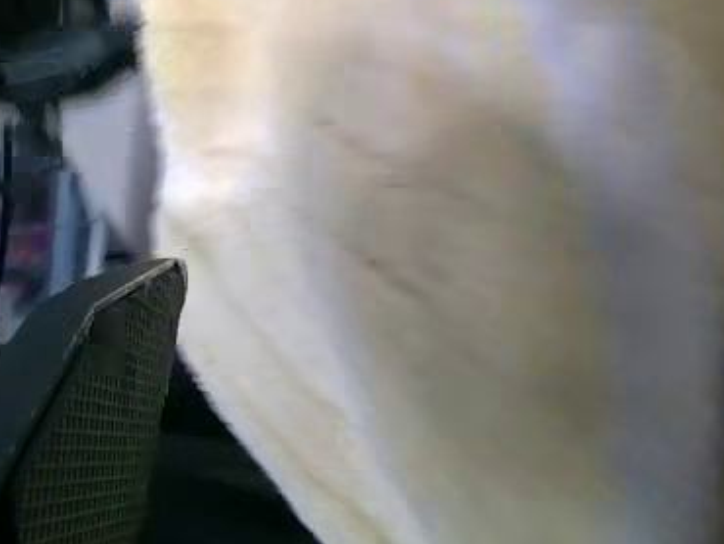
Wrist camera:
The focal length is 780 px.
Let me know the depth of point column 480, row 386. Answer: Approximately 88 millimetres.
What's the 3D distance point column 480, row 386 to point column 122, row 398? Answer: approx 39 millimetres
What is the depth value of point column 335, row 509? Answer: It's about 115 millimetres away.
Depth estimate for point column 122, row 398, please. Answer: I'd estimate 82 millimetres.
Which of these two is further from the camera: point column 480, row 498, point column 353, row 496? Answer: I think point column 353, row 496.
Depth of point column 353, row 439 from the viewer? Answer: Looks like 109 millimetres.
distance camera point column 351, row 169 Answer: Looks like 97 millimetres.
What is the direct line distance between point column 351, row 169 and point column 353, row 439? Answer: It's about 38 millimetres.
